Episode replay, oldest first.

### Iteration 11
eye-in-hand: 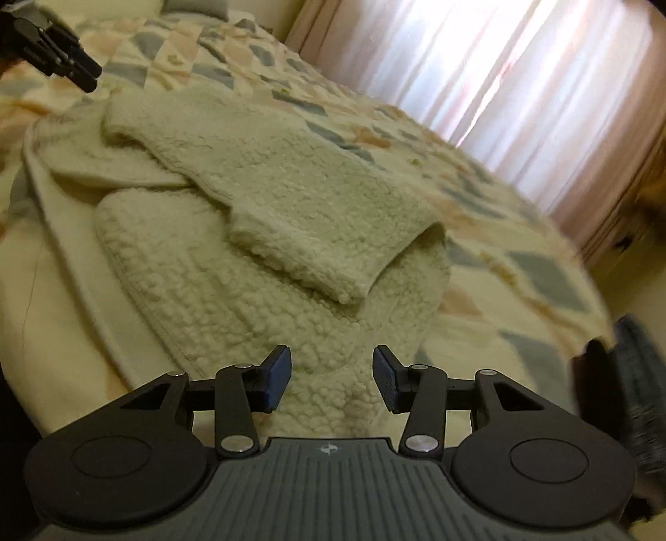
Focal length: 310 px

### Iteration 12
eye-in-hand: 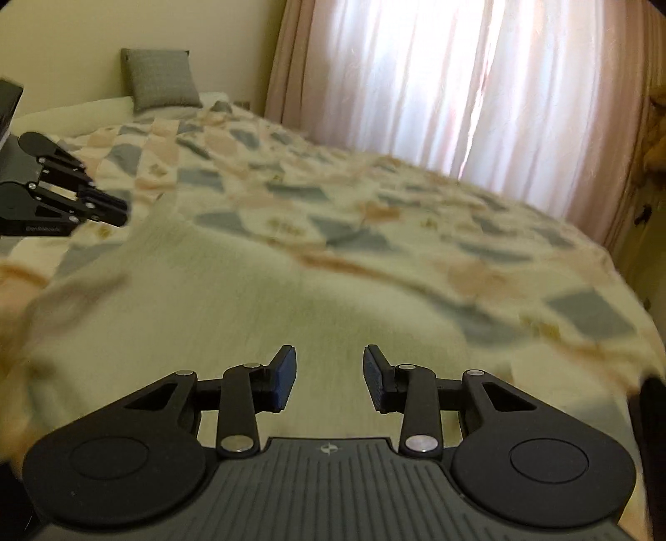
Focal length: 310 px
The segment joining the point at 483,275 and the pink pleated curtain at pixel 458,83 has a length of 61 inches.
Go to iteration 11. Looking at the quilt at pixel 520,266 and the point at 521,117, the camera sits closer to the quilt at pixel 520,266.
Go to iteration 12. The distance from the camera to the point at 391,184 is 36 inches.
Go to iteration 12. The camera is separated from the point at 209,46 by 54 inches.
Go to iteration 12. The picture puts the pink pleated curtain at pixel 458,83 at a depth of 56 inches.
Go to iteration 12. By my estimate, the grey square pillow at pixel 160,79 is 42 inches from the camera.
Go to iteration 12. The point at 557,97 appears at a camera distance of 46 inches.
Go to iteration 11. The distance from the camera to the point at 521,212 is 36 inches.
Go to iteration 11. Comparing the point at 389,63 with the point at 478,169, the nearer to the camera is the point at 478,169.
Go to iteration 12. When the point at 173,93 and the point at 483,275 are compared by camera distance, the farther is the point at 173,93.
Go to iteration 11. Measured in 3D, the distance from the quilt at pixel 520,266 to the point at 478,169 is 29 inches.
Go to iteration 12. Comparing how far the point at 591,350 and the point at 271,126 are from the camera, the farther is the point at 271,126.
